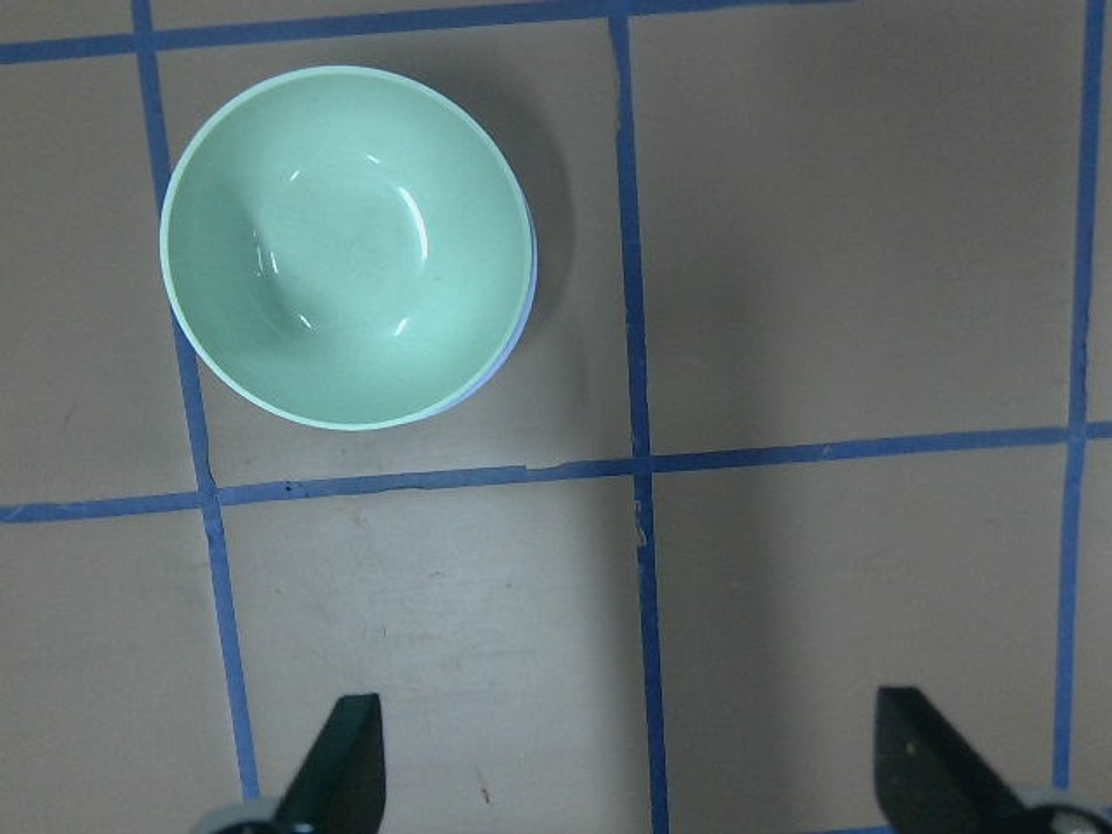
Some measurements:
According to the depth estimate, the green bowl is 41.2 cm from the camera.
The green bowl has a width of 15.8 cm.
